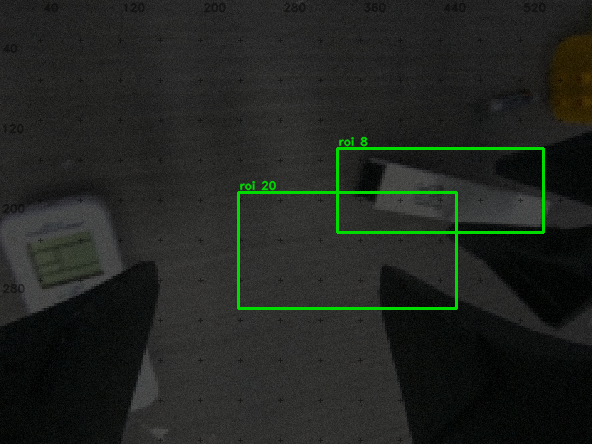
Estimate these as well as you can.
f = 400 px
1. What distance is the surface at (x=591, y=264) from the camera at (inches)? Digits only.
6.6
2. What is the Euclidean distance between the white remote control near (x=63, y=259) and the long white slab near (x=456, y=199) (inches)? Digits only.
9.3
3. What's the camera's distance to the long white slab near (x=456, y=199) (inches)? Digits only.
10.6
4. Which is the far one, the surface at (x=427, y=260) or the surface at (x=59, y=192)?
surface at (x=427, y=260)
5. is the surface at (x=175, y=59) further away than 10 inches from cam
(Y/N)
N
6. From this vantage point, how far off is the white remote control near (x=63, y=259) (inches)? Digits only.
7.6
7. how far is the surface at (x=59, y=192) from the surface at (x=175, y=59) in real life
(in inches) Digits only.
3.6
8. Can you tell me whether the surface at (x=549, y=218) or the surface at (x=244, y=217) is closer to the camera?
surface at (x=244, y=217)
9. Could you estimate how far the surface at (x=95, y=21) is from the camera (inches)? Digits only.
7.3
